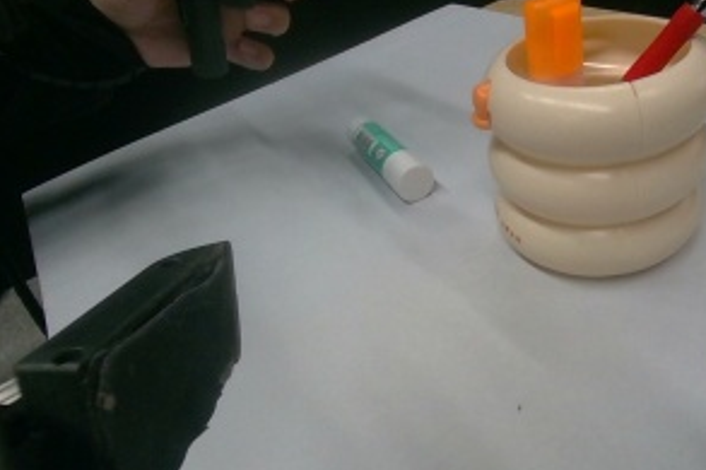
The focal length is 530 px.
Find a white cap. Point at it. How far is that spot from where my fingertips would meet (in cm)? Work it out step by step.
Where the fingertips would meet: pixel (469, 266), depth ≈ 11.2 cm
White cap: pixel (408, 179), depth ≈ 32.7 cm
Ahead = object depth - fingertip depth = 32.7 - 11.2 = 21.5 cm
Right of the fingertips ≈ -2.1 cm
Down from the fingertips ≈ -4.1 cm
Distance = sqrt(ahead^2 + right^2 + down^2) = sqrt(21.5^2 + (-2.1)^2 + (-4.1)^2) = 22.0 cm
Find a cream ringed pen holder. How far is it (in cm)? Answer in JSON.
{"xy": [601, 145], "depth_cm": 20.3}
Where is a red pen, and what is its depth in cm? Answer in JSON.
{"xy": [692, 13], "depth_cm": 20.8}
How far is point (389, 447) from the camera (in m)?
0.211
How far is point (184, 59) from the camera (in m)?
0.362
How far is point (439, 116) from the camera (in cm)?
42.1
